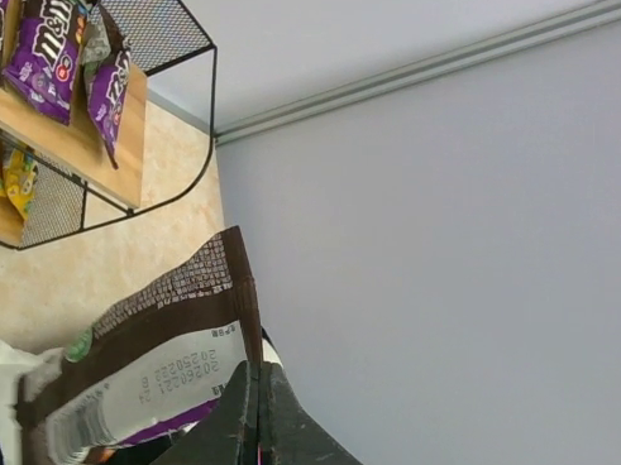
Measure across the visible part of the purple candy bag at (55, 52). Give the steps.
Actual size ≈ 4.8 cm
Edge pixels: (17, 46), (78, 57)
Size in pixels = sqrt((78 - 17)^2 + (57 - 46)^2) = 62 px
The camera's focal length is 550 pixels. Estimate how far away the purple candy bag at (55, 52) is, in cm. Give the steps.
Depth = focal length * actual size / size in pixels = 550 * 4.8 / 62 = 42.6 cm
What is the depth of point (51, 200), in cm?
55.8
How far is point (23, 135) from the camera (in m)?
0.397
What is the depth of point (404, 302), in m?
0.932
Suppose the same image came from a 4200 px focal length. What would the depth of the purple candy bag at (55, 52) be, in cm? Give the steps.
Depth = focal length * actual size / size in pixels = 4200 * 4.8 / 62 = 325.2 cm
